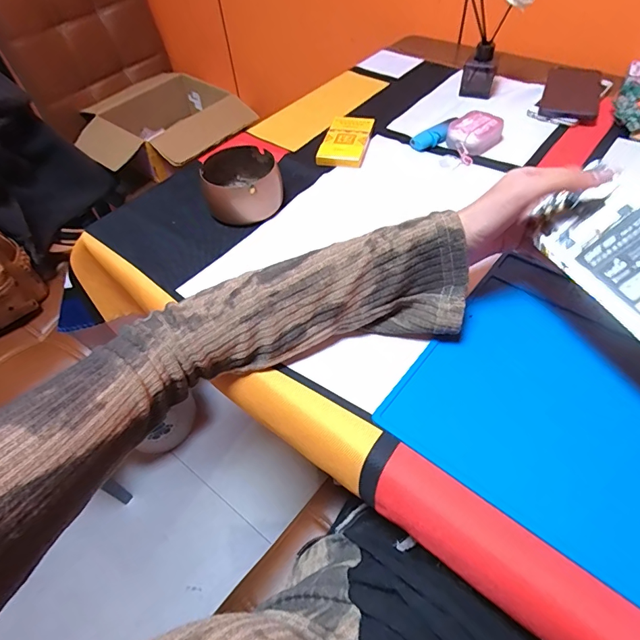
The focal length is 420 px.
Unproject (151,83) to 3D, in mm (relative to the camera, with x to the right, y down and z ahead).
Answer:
(-465, -652, 1162)

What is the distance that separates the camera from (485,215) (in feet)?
1.01

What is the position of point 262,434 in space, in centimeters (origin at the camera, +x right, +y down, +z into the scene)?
(-15.1, 30.4, 110.4)

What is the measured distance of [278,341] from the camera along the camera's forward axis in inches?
13.14

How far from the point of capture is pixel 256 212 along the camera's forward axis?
18.15 inches

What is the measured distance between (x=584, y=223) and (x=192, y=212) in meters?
0.38

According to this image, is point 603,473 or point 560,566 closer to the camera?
point 560,566

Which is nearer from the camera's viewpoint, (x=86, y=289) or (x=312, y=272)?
(x=312, y=272)

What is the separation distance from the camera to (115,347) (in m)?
0.30

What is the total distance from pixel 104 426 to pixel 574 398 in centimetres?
33.4

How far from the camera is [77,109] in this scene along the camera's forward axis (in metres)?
1.07

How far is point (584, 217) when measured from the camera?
31.1 centimetres

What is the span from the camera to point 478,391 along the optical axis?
1.114 ft

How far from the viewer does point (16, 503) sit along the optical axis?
197mm

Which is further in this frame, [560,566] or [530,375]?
[530,375]

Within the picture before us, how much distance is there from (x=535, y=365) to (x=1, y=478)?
1.186ft

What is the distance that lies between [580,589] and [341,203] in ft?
1.82

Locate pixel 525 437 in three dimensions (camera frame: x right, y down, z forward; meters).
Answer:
(0.157, 0.089, 0.322)

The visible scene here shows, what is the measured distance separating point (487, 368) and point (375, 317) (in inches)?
3.91

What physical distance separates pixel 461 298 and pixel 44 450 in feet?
0.95

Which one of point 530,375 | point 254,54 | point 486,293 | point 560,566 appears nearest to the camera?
point 560,566

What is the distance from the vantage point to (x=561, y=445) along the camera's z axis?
31.3 centimetres

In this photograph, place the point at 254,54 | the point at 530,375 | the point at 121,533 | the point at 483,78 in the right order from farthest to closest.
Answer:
the point at 254,54 → the point at 121,533 → the point at 483,78 → the point at 530,375
